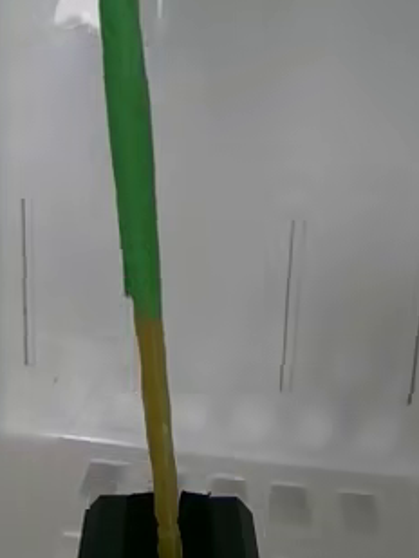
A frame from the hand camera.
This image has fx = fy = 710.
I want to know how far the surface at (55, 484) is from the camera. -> 30 cm
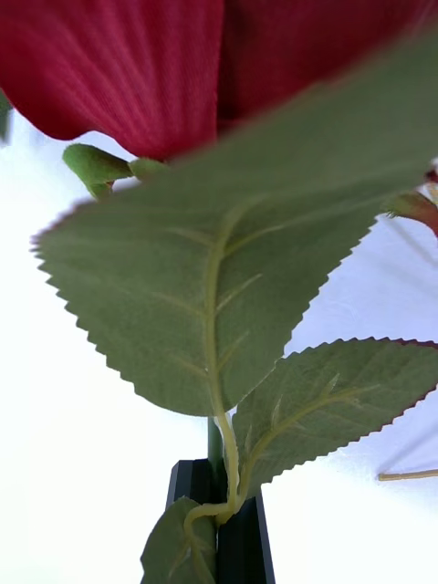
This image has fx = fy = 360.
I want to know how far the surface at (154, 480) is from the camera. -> 17 cm
